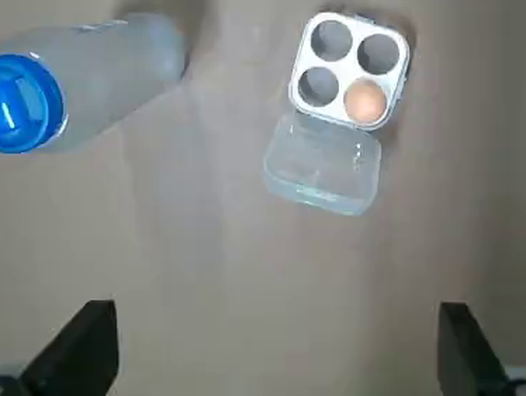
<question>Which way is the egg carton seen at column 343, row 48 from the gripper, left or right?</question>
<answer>Hmm, right.</answer>
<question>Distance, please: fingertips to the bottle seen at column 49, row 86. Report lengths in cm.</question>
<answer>The gap is 25.8 cm.</answer>
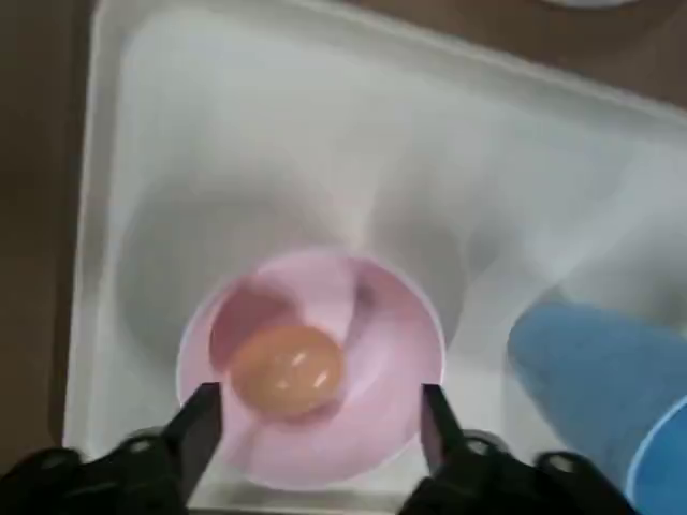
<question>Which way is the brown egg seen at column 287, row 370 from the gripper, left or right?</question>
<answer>Hmm, left.</answer>
